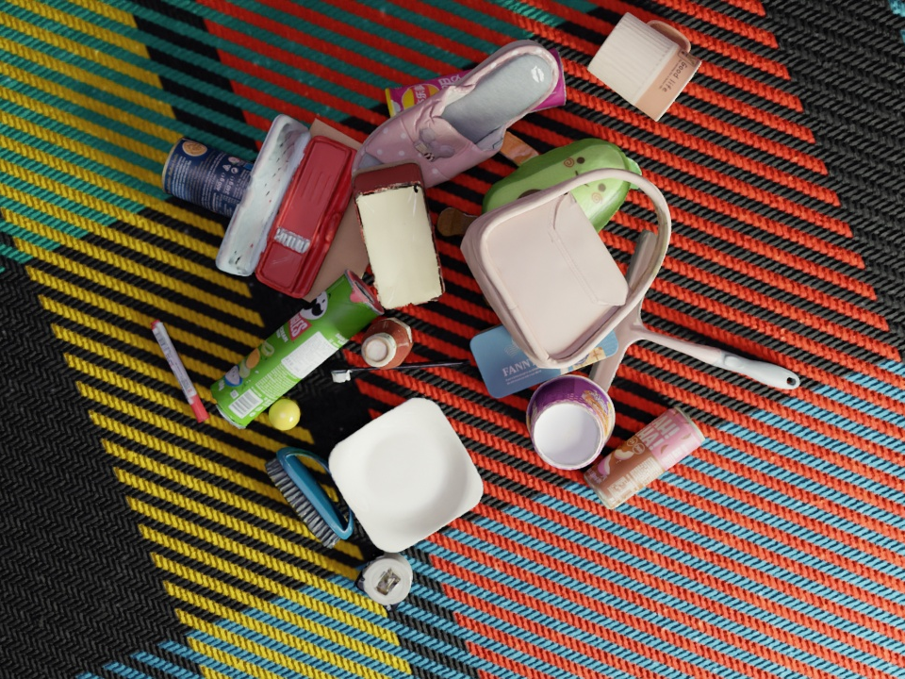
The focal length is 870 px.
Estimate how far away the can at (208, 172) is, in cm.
108.0
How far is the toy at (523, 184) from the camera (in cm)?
104.8
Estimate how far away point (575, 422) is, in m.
1.001
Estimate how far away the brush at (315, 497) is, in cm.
111.1
